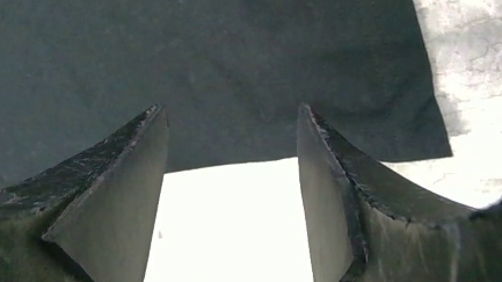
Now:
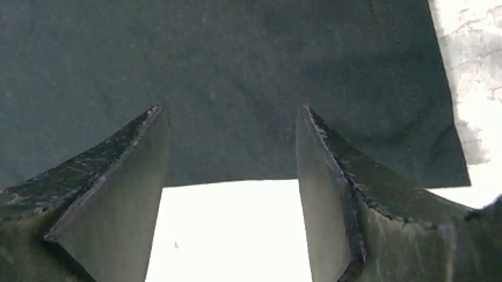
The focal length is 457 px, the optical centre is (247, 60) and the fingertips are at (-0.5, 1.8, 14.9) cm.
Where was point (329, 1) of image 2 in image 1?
out of view
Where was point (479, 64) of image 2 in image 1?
[457, 35]
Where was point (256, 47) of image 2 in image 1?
[236, 27]
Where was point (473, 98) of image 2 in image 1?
[452, 69]
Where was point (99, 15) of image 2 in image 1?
[72, 1]
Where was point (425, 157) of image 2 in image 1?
[408, 130]
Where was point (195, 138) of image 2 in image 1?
[176, 124]
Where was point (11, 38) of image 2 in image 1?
out of view
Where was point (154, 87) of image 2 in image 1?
[132, 74]
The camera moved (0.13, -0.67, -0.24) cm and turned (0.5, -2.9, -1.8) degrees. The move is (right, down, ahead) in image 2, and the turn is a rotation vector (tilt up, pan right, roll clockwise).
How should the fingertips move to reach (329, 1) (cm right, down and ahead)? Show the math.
Match in image 1: out of view, so can't triangulate
Depth by eye ≈ 18.4 cm
Right of the camera = (x − centre x) × depth / focal length = (329 − 247) × 18.4 / 457 = 3.3 cm
Down from the camera = (y − centre y) × depth / focal length = (1 − 60) × 18.4 / 457 = -2.4 cm
Offset = (right, down, depth) − fingertips = (3.3, -2.4, 18.4) − (-0.5, 1.8, 14.9) = (3.8, -4.2, 3.5) cm
Between the fingers? no
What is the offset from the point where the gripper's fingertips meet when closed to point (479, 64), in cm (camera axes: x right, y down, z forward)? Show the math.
Match in image 1: (457, 35)
Lens distortion: small
With the camera's turn undone = (457, 35) rotated by (-0.5, 2.9, 1.8) degrees = (486, 46)
Disparity in y = 46 − 64 = -18 px
Pixels from centre = 46 − 60 = -14 px
Depth = (focal length × move down − pixels from centre × move ahead) / disparity = (457 × (-0.67) − (-14) × (-0.24)) / (-18) = (-306.19 − 3.36) / (-18) = -309.55 / (-18) = 17.2 cm
Right of the camera = (x − centre x) × depth / focal length = (479 − 247) × 17.2 / 457 = 8.7 cm
Down from the camera = (y − centre y) × depth / focal length = (64 − 60) × 17.2 / 457 = 0.2 cm
Offset = (right, down, depth) − fingertips = (8.7, 0.2, 17.2) − (-0.5, 1.8, 14.9) = (9.2, -1.6, 2.3) cm
Between the fingers? no
